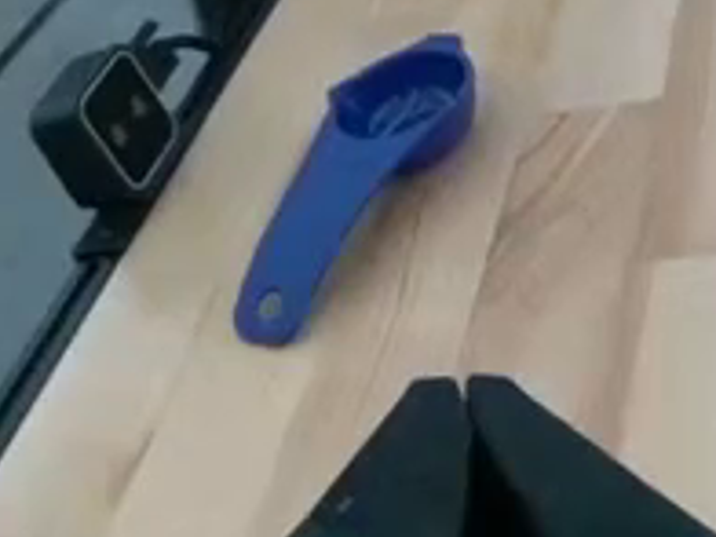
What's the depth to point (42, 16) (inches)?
121
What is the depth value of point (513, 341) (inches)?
13
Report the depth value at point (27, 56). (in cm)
291
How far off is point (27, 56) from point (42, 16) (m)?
0.22
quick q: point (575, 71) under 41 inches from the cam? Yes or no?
yes
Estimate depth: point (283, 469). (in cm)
33
